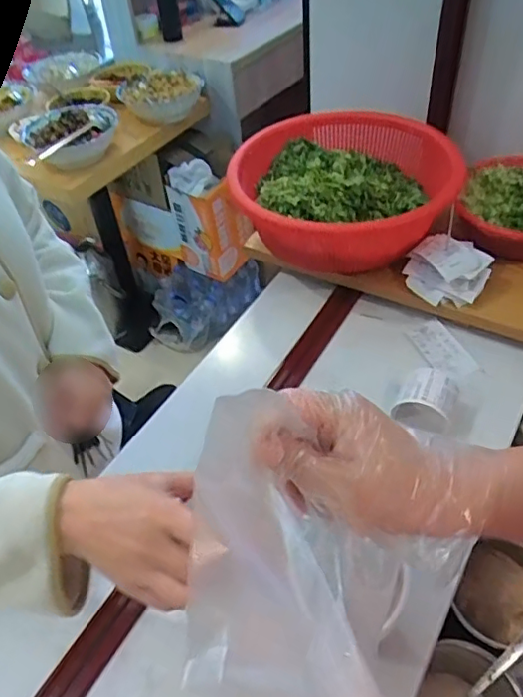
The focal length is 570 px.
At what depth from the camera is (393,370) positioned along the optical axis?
72.7 centimetres

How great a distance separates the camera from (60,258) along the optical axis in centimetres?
71.9

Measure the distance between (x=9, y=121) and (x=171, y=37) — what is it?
0.413 metres

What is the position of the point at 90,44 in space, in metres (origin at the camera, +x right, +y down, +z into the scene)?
(-0.589, -1.050, 1.954)

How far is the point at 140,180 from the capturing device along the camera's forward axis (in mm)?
1502

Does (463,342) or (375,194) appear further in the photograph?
(375,194)

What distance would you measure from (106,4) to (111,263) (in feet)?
2.150

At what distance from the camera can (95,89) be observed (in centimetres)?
133.5

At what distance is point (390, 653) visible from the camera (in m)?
0.508

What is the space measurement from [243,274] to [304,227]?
1.059m

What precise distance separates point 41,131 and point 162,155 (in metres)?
0.310

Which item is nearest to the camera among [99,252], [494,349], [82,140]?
[494,349]

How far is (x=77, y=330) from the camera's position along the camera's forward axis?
706 millimetres

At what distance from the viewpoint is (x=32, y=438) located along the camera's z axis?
25.30 inches

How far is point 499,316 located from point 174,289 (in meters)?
1.101

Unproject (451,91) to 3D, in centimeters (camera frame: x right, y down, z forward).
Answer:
(30.1, -40.5, 90.3)

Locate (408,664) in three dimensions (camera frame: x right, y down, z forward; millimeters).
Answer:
(127, 274, 503)

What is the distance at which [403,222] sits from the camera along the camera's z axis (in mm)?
668

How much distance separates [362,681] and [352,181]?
2.101 feet

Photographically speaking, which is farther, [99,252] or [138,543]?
[99,252]

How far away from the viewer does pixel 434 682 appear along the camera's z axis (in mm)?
581

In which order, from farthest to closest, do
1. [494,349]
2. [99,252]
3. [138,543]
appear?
[99,252]
[494,349]
[138,543]

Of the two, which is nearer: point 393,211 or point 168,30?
point 393,211
